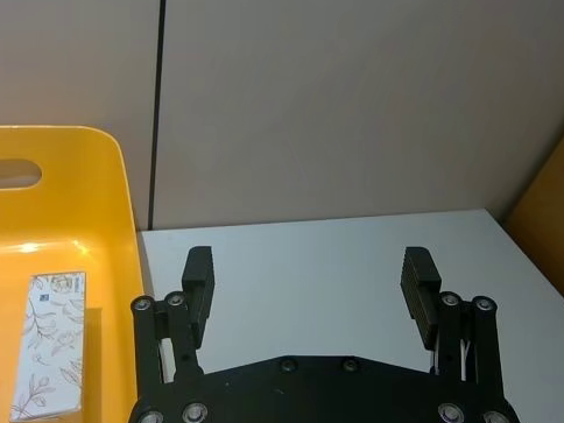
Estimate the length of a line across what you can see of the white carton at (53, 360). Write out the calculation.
Real span: about 3.4 cm
Opposite edges: (19, 360), (82, 361)
Span in pixels = sqrt((82 - 19)^2 + (361 - 360)^2) = 63 px
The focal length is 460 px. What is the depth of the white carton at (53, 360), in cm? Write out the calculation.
Distance from the camera = focal length * real span / span in pixels = 460 * 3.4 / 63 = 24.8 cm
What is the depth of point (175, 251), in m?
0.44
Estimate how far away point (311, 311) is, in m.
0.41
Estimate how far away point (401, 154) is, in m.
0.48
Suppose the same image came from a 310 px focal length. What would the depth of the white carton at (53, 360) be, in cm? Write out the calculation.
Distance from the camera = focal length * real span / span in pixels = 310 * 3.4 / 63 = 16.7 cm
